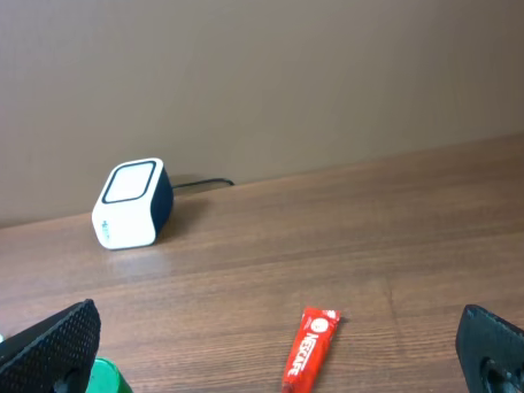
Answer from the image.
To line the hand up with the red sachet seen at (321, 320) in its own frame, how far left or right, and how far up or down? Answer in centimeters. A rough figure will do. right 4 centimeters; down 17 centimeters
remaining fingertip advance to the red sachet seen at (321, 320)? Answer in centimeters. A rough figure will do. 18 centimeters
